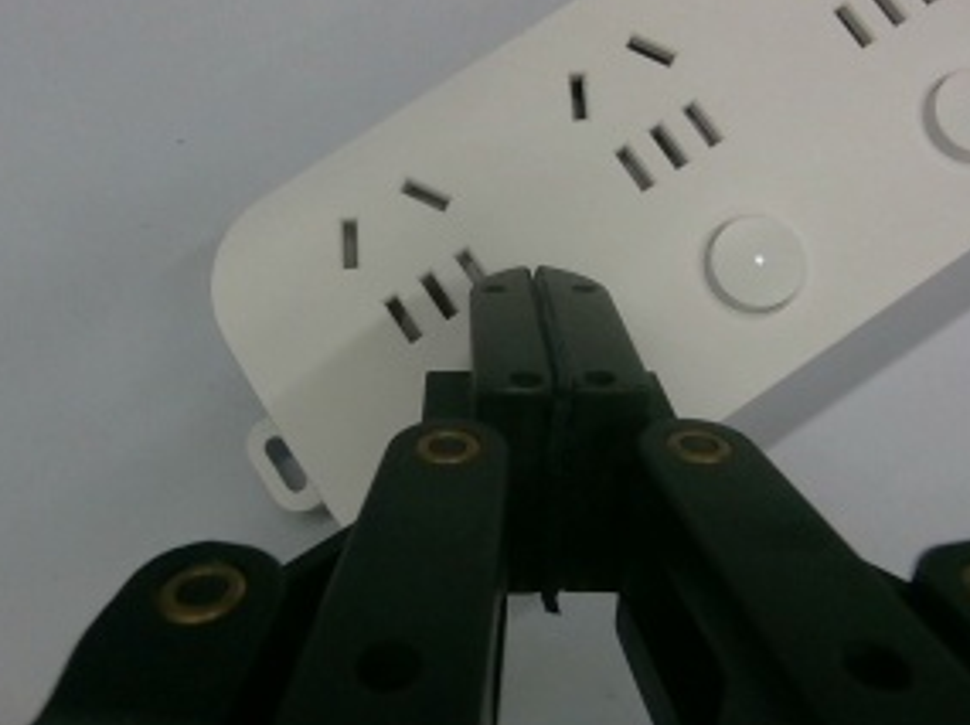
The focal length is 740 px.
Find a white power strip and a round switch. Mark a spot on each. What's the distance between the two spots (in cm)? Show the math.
White power strip: pixel (764, 131), depth ≈ 11.4 cm
Round switch: pixel (757, 256), depth ≈ 11.1 cm
Offset in the image plane ≈ 2.0 cm
Depth offset = 11.4 − 11.1 = 0.3 cm
Total distance = √(offset in the image plane² + depth offset²) = √(2.0² + 0.3²) = 2.0 cm
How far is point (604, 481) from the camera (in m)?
0.08
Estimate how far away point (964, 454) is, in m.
0.14
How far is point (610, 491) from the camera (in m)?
0.08
